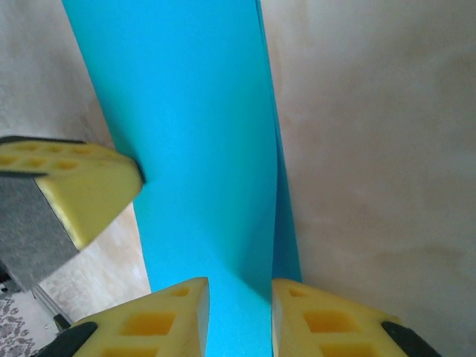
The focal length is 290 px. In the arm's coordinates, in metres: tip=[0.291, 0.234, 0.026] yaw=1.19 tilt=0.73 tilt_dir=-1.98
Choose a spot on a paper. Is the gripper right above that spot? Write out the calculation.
Paper: at (193, 126)
Spot straight below the gripper: (266, 269)
Error right in the picture ≈ -0.034 m
Error up in the picture ≈ 0.045 m
Picture right, in the arm's axes = (cos(yaw), sin(yaw)) = (cos(1.19), sin(1.19)) = (0.372, 0.928)
Picture up, in the arm's axes = (-sin(yaw), cos(yaw)) = (-0.928, 0.372)
Move = error right * picture right + error up * picture up = -0.034 * (0.372, 0.928) + 0.045 * (-0.928, 0.372) = (-0.054, -0.015) m
Goal = tip + move = (0.291, 0.234) + (-0.054, -0.015) = (0.237, 0.219) m
Distance to move = sqrt((-0.054)^2 + (-0.015)^2) = 0.056 m
Lined up (within 0.02 m)? 0.056 >= 0.02, so no
